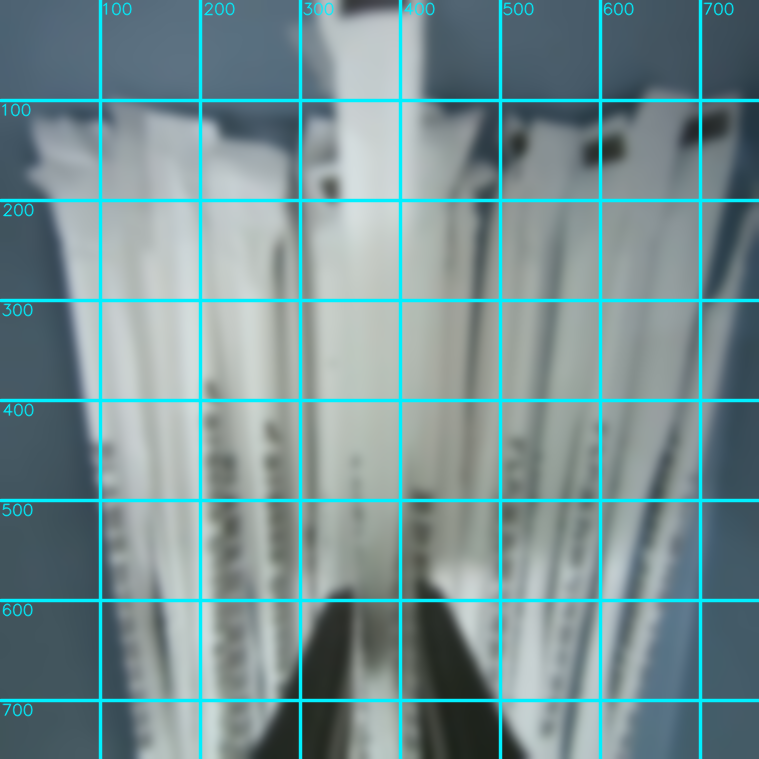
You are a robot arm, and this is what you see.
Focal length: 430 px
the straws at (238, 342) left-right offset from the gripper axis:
left: 3.4 cm
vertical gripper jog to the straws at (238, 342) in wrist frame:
up: 4.9 cm
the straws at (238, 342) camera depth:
10.0 cm
